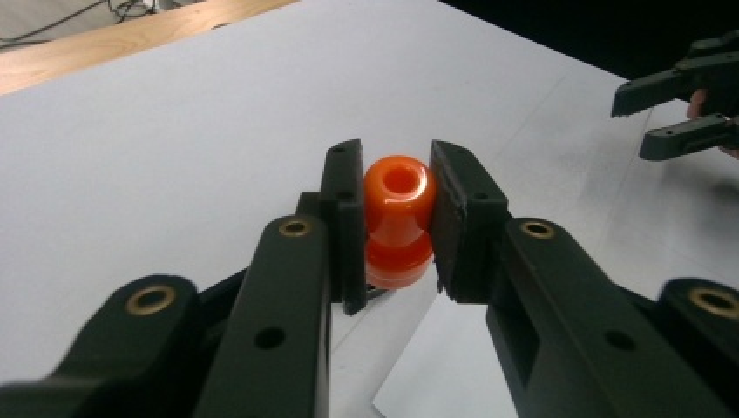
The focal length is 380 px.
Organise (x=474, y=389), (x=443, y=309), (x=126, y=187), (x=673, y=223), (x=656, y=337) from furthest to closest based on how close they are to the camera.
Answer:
(x=673, y=223) > (x=126, y=187) > (x=443, y=309) > (x=474, y=389) > (x=656, y=337)

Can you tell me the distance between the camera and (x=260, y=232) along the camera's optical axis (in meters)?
0.222

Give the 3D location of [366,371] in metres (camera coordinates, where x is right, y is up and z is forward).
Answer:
(-0.001, -0.077, 0.179)

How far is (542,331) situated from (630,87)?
0.269 meters

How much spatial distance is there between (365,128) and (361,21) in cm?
19.4

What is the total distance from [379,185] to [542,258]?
46 millimetres

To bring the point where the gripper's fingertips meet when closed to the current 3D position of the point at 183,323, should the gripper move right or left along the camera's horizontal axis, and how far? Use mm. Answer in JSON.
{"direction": "left", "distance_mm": 33}

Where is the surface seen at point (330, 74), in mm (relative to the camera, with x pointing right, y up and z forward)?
(-36, 124, 345)

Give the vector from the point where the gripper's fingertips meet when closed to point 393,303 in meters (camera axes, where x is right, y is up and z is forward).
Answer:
(0.008, -0.056, 0.096)

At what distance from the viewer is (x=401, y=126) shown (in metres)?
0.309

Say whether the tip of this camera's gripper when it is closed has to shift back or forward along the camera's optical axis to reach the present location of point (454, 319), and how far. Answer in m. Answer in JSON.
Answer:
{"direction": "forward", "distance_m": 0.095}

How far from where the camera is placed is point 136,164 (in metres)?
0.242

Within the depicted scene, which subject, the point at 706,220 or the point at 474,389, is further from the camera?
the point at 706,220

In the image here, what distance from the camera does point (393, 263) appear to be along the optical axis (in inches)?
4.24

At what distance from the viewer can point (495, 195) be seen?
0.277 feet

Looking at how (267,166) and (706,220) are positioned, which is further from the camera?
(706,220)

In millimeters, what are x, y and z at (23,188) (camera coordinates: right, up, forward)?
(-200, 12, 217)

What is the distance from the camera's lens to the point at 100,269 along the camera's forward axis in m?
0.192

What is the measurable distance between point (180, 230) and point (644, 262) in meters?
0.294

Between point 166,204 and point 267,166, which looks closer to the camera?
point 166,204

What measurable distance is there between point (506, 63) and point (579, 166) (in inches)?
6.38

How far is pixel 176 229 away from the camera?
0.704 ft

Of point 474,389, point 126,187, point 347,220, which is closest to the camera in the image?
point 347,220

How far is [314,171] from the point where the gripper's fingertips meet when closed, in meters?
0.161

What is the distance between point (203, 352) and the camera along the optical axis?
6.3 cm

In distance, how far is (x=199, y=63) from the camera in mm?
325

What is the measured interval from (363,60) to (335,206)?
1.061 ft
